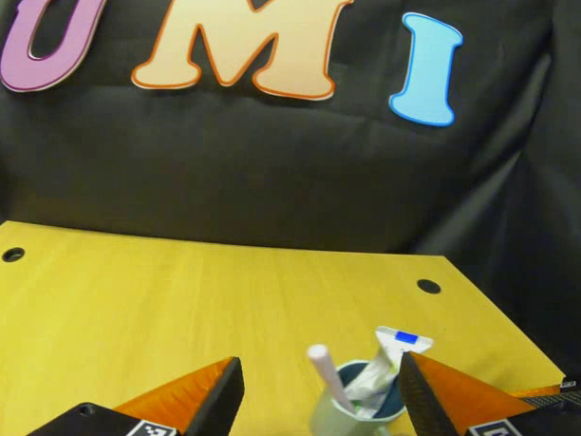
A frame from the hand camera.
Estimate depth: the spot at pixel (527, 422). (in centimeters) Roughly is fine. Leave out the unit.
5
What's the camera depth reading for the cup at (340, 426)? (in centimeters) Roughly is fine. Leave out the unit.
22
Depth estimate for the spot at pixel (254, 375), please. (in centimeters) Roughly is fine. Leave out the unit.
35
the spot at pixel (181, 363) or the spot at pixel (489, 274) nearer to camera
spot at pixel (181, 363)
